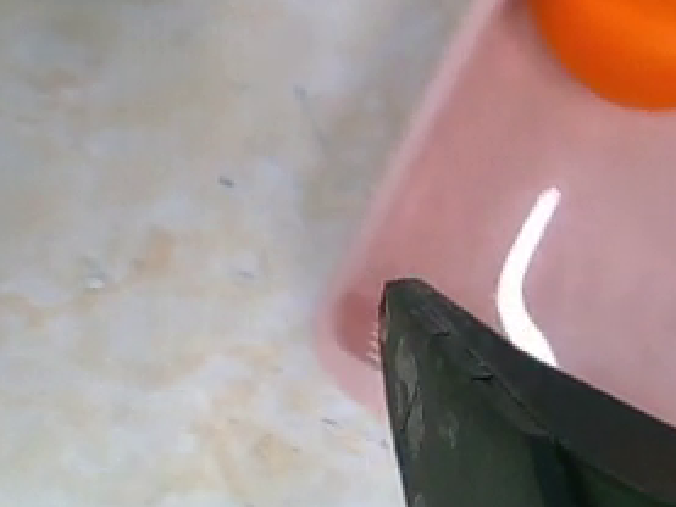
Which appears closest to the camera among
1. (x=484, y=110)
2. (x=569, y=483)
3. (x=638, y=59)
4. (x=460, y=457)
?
(x=569, y=483)

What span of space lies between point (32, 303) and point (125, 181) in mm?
59

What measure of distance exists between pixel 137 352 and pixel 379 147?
0.116 m

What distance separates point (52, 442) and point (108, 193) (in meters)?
0.096

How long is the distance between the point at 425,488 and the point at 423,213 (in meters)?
0.221

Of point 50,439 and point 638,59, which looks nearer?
point 638,59

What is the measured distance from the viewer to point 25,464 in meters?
0.357

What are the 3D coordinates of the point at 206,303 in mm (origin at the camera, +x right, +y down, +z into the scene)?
(-49, 18, 352)

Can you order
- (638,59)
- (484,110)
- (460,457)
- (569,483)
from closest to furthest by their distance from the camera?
(569,483) < (460,457) < (638,59) < (484,110)

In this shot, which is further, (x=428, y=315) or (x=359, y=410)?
(x=359, y=410)

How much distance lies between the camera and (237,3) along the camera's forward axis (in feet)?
1.136

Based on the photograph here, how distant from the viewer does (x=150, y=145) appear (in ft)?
1.148

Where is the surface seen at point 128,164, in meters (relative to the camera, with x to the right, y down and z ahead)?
(-0.079, -0.033, 0.350)

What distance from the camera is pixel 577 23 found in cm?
29.1

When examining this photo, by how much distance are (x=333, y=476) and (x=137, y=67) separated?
16.6cm

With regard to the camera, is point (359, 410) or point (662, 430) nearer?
point (662, 430)

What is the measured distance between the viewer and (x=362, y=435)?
0.351 m

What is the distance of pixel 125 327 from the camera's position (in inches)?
13.90

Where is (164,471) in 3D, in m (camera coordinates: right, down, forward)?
(-0.064, 0.080, 0.355)

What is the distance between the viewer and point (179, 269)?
0.351m

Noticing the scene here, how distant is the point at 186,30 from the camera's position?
1.140 ft

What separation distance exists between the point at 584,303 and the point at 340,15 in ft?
0.433

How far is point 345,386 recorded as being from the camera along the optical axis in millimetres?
350
